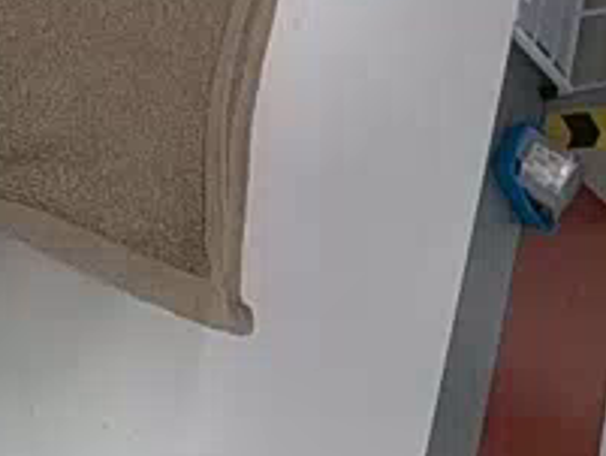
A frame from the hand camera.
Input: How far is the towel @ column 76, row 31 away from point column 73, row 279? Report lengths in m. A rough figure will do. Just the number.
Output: 0.10
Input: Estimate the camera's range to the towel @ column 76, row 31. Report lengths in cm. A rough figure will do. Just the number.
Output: 24
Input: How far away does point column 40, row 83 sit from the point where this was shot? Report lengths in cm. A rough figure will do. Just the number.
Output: 23
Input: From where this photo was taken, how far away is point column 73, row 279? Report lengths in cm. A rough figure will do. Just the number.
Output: 25
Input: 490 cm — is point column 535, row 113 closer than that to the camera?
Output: Yes.
